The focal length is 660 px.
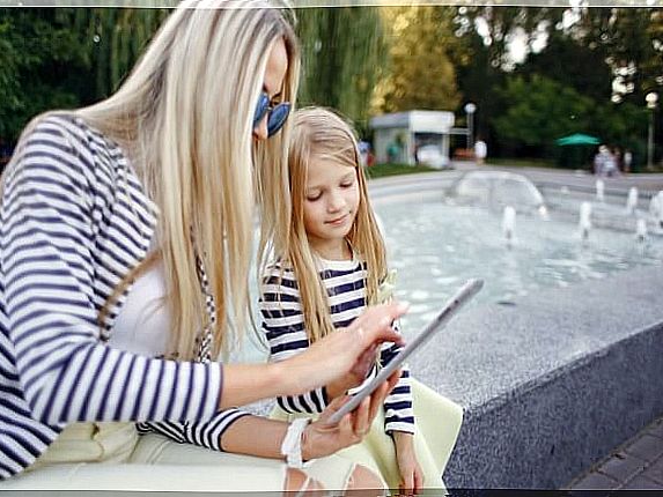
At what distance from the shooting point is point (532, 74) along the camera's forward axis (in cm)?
522

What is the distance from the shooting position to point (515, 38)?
11.3ft

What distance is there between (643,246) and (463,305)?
539 centimetres

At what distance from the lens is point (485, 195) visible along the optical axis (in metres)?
6.73

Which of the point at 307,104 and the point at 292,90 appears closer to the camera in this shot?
the point at 292,90

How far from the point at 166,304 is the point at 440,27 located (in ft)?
7.59

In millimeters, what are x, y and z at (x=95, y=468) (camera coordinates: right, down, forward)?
(-316, 295, 885)

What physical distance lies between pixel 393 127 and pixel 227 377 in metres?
3.00

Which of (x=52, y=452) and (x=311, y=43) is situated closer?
(x=52, y=452)

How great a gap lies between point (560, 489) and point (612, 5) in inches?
53.2

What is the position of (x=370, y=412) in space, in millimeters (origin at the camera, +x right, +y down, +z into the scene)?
(55, 231, 931)

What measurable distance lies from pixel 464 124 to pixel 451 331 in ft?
11.9

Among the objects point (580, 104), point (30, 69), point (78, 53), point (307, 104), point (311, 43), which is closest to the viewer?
point (307, 104)

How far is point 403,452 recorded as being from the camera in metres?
1.10

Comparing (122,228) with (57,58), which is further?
(57,58)

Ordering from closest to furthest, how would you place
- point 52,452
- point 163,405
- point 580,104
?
point 163,405 → point 52,452 → point 580,104

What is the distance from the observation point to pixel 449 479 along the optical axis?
1462 millimetres

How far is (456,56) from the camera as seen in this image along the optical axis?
4126 millimetres

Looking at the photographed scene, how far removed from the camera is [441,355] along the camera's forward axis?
185 cm

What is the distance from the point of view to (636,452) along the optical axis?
2.03m

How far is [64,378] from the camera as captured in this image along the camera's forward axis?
713mm

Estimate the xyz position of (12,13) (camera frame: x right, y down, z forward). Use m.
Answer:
(-0.76, -0.56, 1.56)

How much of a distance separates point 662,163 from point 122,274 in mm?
2823
